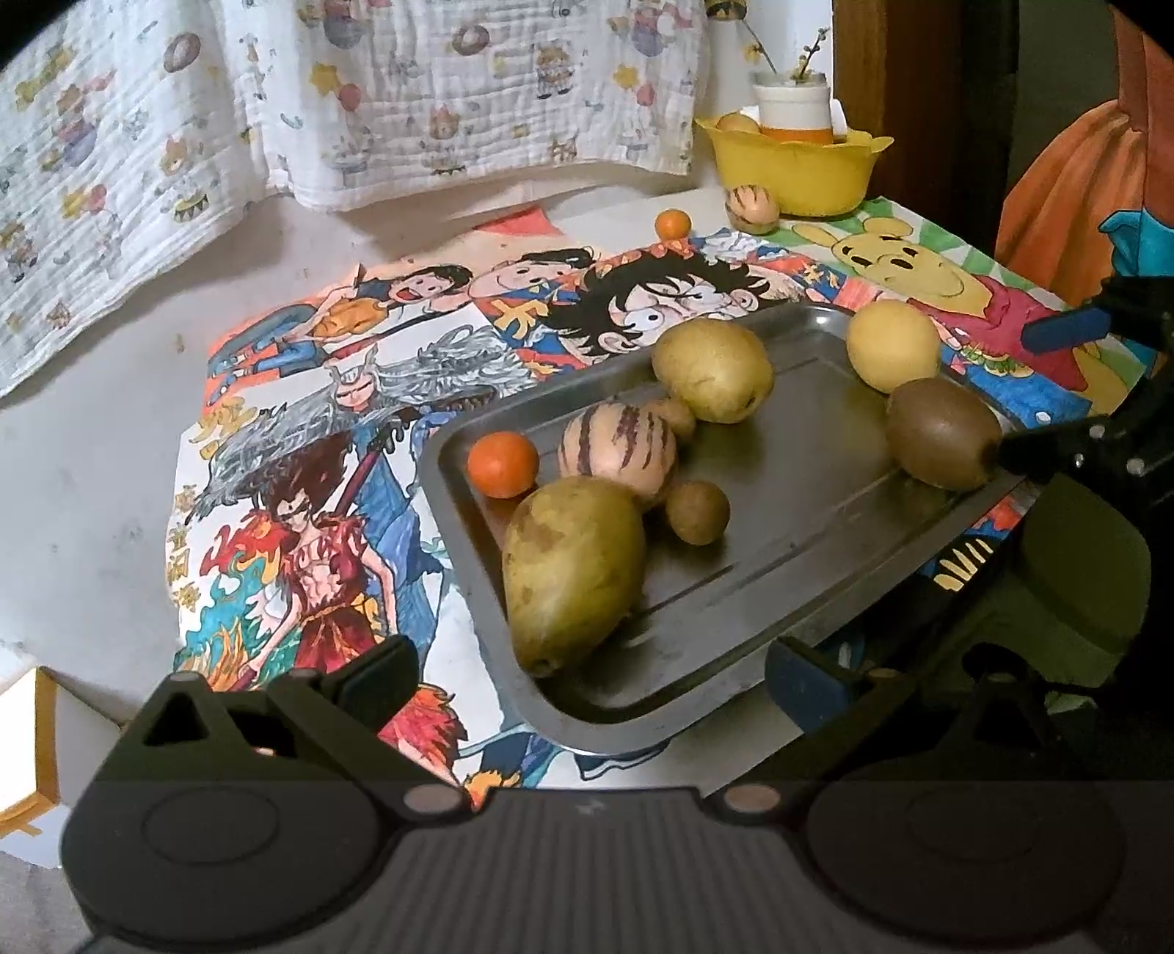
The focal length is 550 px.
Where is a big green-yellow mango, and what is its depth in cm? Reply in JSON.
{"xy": [573, 566], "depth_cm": 17.6}
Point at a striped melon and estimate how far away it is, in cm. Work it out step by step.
Pixel: (617, 452)
Edges: (565, 429), (674, 465)
Size in the image = sqrt((674 - 565)**2 + (465 - 429)**2) = 115 px
Physical size ~ 4.9 cm
Depth = focal length * physical size / size in the image = 550 * 4.9 / 115 = 23.4 cm
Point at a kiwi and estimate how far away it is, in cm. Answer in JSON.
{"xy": [940, 434], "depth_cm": 21.0}
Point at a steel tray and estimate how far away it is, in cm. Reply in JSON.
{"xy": [808, 529], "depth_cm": 23.7}
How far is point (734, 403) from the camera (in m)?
0.26
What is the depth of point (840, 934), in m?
0.03
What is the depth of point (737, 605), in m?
0.21
